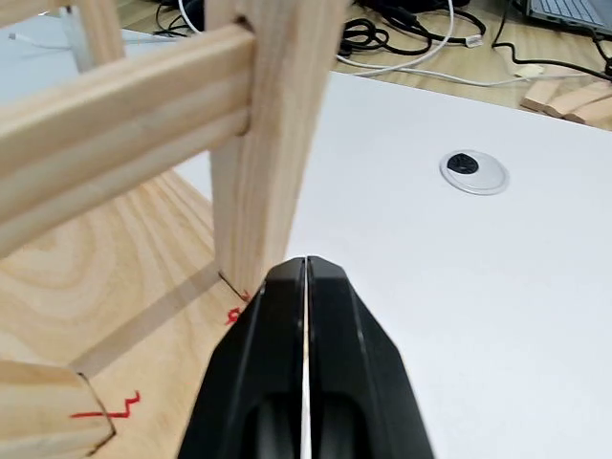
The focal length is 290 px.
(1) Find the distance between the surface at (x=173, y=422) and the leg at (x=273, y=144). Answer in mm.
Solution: About 140 mm.
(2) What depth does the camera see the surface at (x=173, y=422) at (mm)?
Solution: About 144 mm.
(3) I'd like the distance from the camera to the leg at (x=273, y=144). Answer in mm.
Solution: About 98 mm.
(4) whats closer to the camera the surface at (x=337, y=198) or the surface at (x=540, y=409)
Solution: The surface at (x=540, y=409).
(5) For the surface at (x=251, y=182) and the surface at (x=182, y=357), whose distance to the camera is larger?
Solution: The surface at (x=182, y=357).
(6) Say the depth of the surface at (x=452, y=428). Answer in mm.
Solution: About 147 mm.
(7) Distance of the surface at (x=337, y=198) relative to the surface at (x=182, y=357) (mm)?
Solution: About 157 mm.
